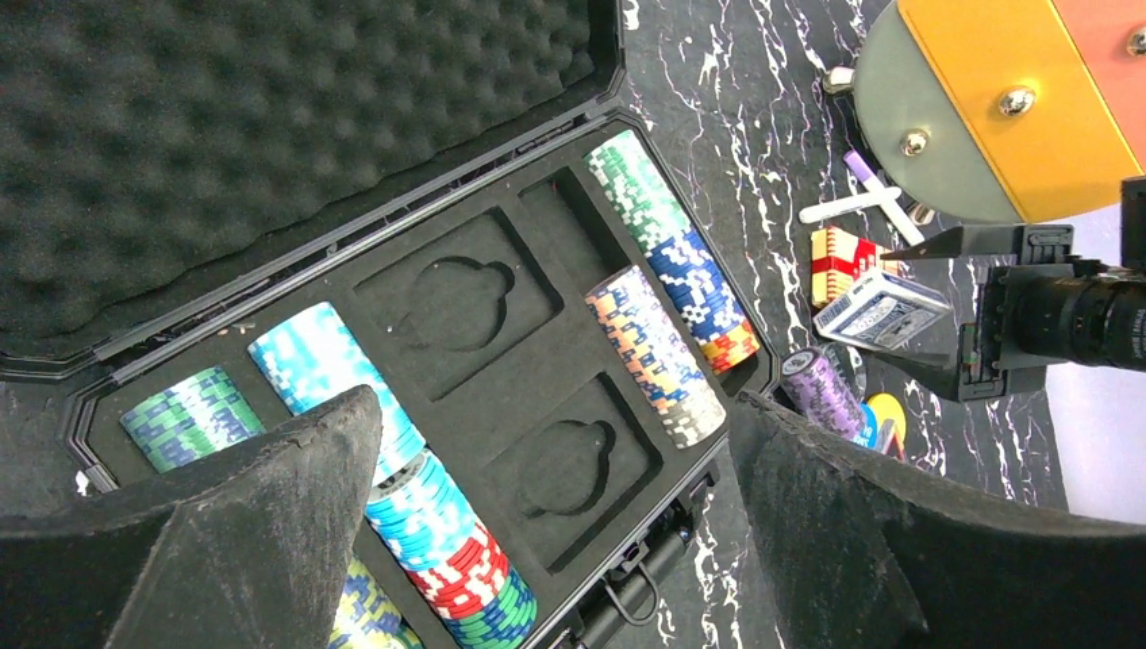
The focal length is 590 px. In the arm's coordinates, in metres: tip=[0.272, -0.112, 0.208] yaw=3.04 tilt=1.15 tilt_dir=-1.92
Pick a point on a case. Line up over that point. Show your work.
Case: at (464, 239)
Where the gripper would land: (415, 422)
Offset right in the image: about 0.025 m
Offset up in the image: about 0.097 m
Image right, in the arm's axes = (cos(yaw), sin(yaw)) = (cos(3.04), sin(3.04)) = (-0.995, 0.101)
Image up, in the arm's axes = (-sin(yaw), cos(yaw)) = (-0.101, -0.995)
Move = offset right * image right + offset up * image up = 0.025 * (-0.995, 0.101) + 0.097 * (-0.101, -0.995) = (-0.035, -0.094) m
New position = tip + move = (0.272, -0.112) + (-0.035, -0.094) = (0.237, -0.206) m
Length of the move = sqrt((-0.035)^2 + (-0.094)^2) = 0.100 m
Lined up already (within 0.02 m)? 0.100 >= 0.02, so no
